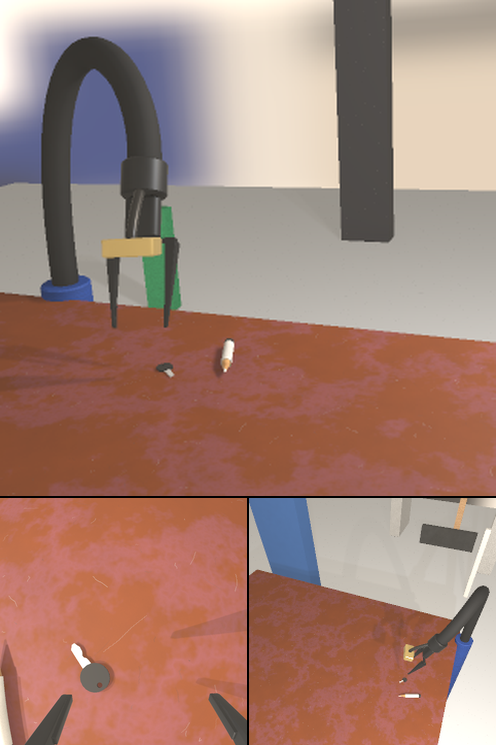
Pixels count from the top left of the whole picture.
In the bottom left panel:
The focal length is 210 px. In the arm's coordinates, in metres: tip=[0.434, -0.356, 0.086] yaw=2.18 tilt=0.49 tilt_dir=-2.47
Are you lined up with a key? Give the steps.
Key: pixel (91, 672)
Spot straight below the gripper: (138, 690)
Error right in the image ≈ -0.034 m
Error up in the image ≈ 0.013 m
Image right, in the arm's axes = (cos(yaw), sin(yaw)) = (cos(2.18), sin(2.18)) = (-0.572, 0.820)
Image up, in the arm's axes = (-sin(yaw), cos(yaw)) = (-0.820, -0.572)
Move = error right × image right + error up × image up = -0.034 × (-0.572, 0.820) + 0.013 × (-0.820, -0.572) = (0.009, -0.035) m
New position = tip + move = (0.434, -0.356) + (0.009, -0.035) = (0.443, -0.391) m
Length of the move = √(0.009² + (-0.035)²) = 0.036 m
Lined up (within 0.02 m)? 0.036 ≥ 0.02, so no
